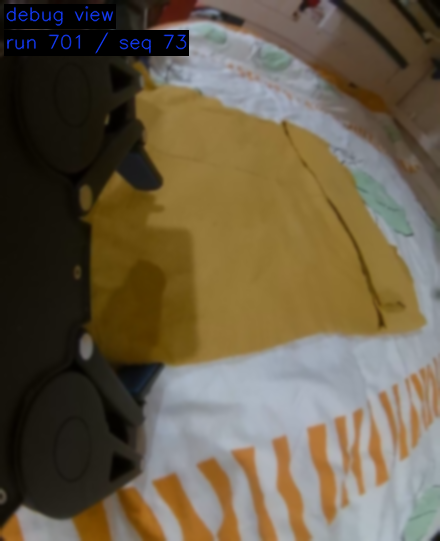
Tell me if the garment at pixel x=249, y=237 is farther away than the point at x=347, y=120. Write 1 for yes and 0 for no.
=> 0
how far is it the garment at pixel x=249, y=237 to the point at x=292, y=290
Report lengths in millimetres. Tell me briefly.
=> Estimated: 57 mm.
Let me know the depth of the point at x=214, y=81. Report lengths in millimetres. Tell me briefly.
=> About 409 mm.
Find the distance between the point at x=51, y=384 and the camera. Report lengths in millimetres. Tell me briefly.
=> Approximately 41 mm.
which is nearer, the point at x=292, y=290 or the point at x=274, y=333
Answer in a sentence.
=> The point at x=274, y=333 is closest.
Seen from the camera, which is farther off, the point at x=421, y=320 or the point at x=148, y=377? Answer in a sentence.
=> The point at x=421, y=320 is farther.
